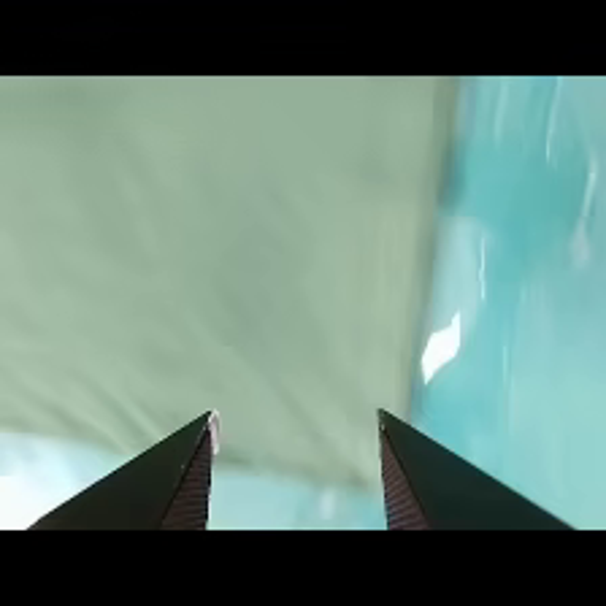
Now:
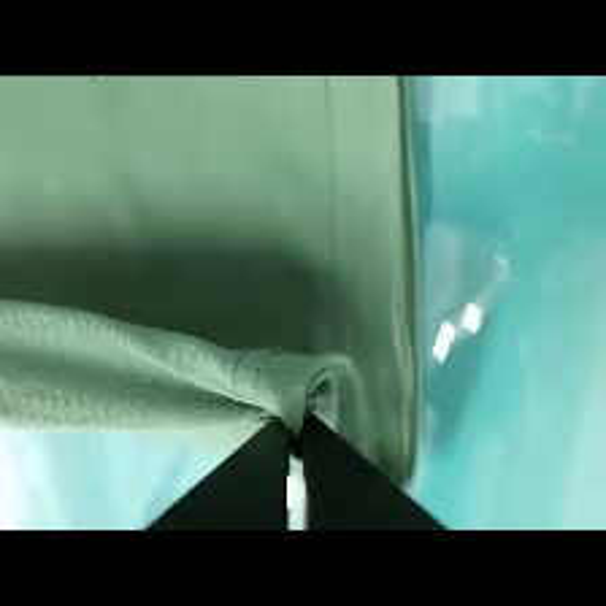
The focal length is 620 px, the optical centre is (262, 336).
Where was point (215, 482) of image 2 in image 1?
on the gripper
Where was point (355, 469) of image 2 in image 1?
on the gripper
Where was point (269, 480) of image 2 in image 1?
on the gripper
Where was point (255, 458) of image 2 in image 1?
on the gripper
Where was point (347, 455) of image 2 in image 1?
on the gripper
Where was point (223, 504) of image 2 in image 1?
on the gripper
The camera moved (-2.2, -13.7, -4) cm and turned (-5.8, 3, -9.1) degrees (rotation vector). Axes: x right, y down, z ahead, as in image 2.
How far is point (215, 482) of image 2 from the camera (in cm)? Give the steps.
In image 1: it moves with the camera, so can't triangulate
Depth by eye ≈ 12.2 cm
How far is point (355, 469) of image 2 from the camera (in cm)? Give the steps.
In image 1: it moves with the camera, so can't triangulate
Depth by eye ≈ 12.7 cm
